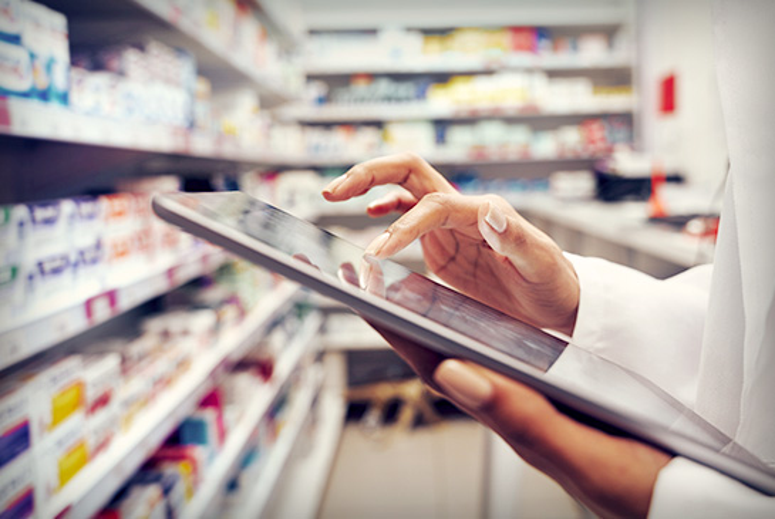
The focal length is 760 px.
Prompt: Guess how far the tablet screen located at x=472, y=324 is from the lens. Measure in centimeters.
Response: 24.5 cm

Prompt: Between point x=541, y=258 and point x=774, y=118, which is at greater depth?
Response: point x=541, y=258

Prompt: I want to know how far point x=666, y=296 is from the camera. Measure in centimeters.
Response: 34.4 cm

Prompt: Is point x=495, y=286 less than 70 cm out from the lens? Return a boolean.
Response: true

